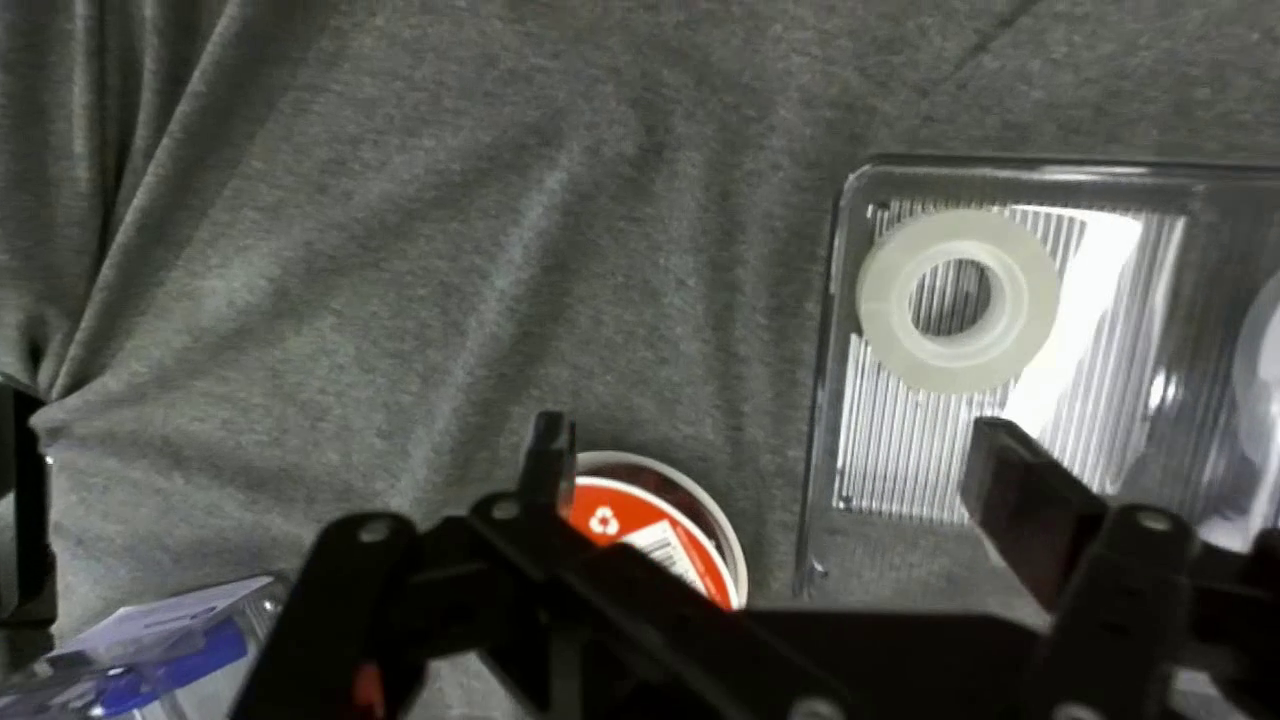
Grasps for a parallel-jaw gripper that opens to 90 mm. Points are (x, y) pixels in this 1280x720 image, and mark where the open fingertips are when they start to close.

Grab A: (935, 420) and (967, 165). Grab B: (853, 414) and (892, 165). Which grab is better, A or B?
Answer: A

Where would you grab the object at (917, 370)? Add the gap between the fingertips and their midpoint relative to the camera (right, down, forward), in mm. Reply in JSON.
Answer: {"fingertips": [[917, 189], [977, 407]], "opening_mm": 75, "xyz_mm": [98, -20, 235]}

